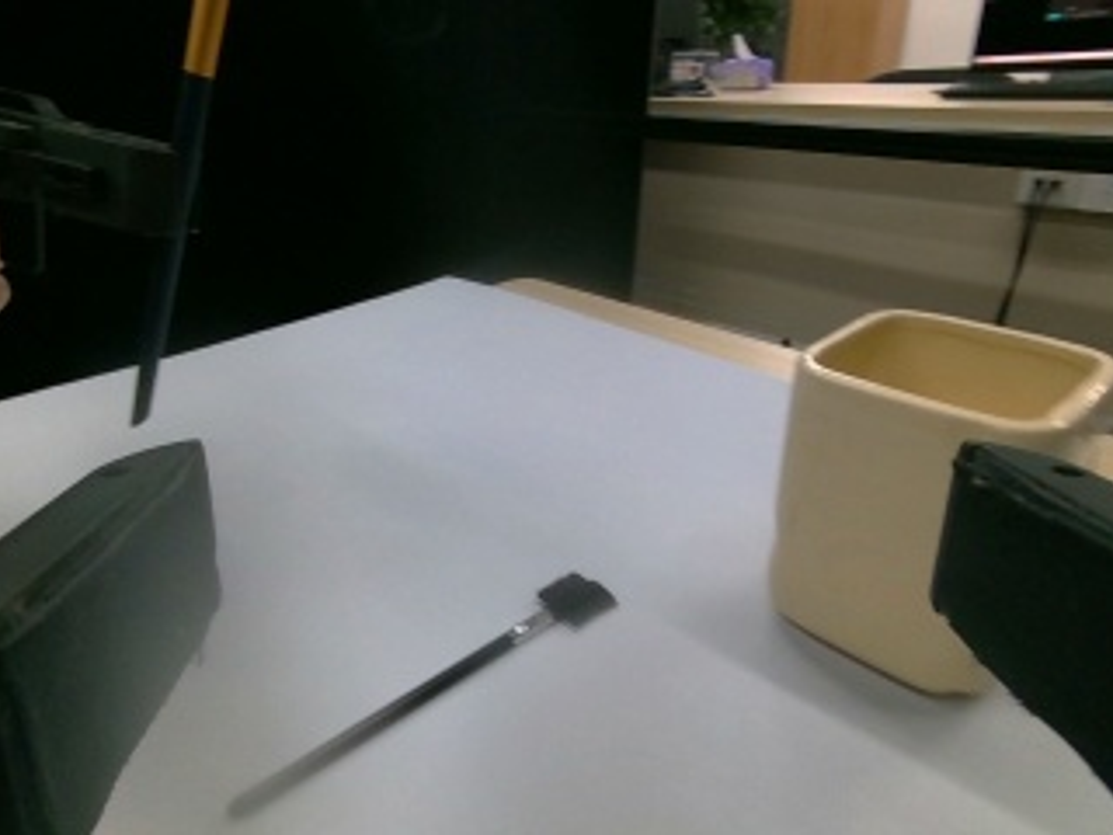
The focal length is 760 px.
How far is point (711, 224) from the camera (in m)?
1.711
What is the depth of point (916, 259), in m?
1.429
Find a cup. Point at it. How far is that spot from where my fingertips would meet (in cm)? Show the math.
Where the fingertips would meet: at (565, 459), depth ≈ 11.2 cm
Cup: at (874, 426), depth ≈ 23.7 cm
Ahead = object depth − fingertip depth = 23.7 − 11.2 = 12.5 cm
Right of the fingertips ≈ 10.7 cm
Down from the fingertips ≈ -0.3 cm
Distance = √(ahead² + right² + down²) = √(12.5² + 10.7² + (-0.3)²) = 16.5 cm
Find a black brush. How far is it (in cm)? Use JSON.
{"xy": [575, 600], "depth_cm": 31.5}
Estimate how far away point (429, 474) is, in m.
0.414
